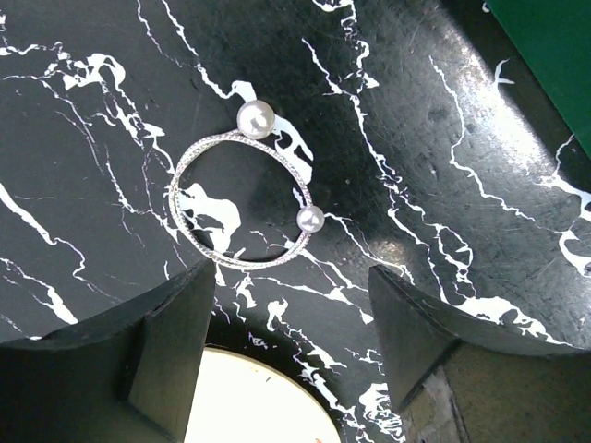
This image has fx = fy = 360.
Question: How far does the hand have to reach forward to get level with the larger pearl at column 255, row 119, in centimeters?
Answer: 4.2 centimeters.

Question: Which way should I jog the tool to line it up with the larger pearl at column 255, row 119, left or right?
Answer: Left.

